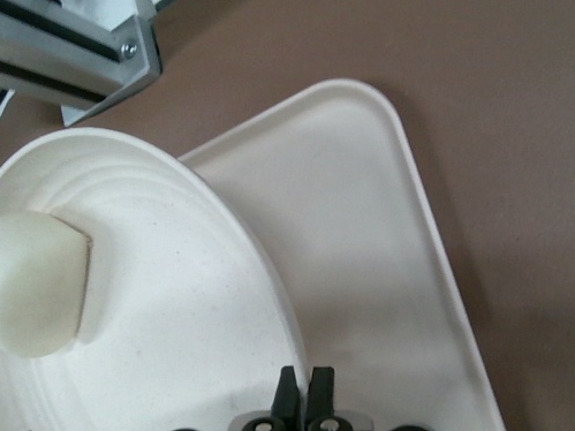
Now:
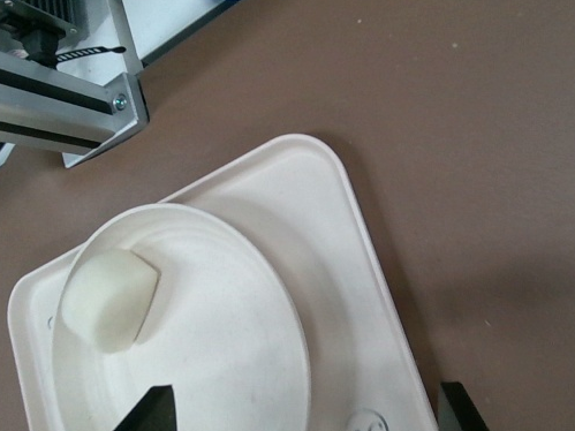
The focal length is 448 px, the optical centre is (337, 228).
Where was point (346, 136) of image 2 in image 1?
[401, 86]
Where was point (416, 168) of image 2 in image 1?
[491, 124]
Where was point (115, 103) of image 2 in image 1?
[124, 49]
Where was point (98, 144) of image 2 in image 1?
[102, 98]
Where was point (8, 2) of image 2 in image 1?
out of view
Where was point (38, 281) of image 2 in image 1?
hidden
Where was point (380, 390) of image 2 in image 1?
[435, 399]
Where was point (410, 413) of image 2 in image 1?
[474, 430]
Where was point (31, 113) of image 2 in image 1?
[22, 48]
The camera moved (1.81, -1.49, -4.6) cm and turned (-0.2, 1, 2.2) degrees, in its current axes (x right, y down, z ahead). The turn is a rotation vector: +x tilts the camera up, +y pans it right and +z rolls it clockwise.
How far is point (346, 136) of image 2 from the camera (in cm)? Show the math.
Same point in image 1: (401, 86)
Lens distortion: small
Corrected for the turn = (401, 86) rotated by (0.2, -1, -2.2) degrees = (388, 82)
Disparity in y = 82 - 136 = -54 px
Pixels from centre = 82 - 228 = -146 px
Depth = (focal length * move down - pixels from centre * move ahead) / disparity = (448 * (-1.49) - (-146) * (-4.6)) / (-54) = (-667.52 - 671.6) / (-54) = -1339.12 / (-54) = 24.8 cm
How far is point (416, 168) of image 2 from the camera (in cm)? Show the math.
Same point in image 1: (491, 124)
Lens distortion: small
Corrected for the turn = (491, 124) rotated by (0.2, -1, -2.2) degrees = (478, 117)
Disparity in x = 478 - 416 = 62 px
Pixels from centre = 478 - 337 = 141 px
Depth = (focal length * move right - pixels from centre * move ahead) / disparity = (448 * 1.81 - 141 * (-4.6)) / 62 = (810.88 - (-648.6)) / 62 = 1459.48 / 62 = 23.5 cm
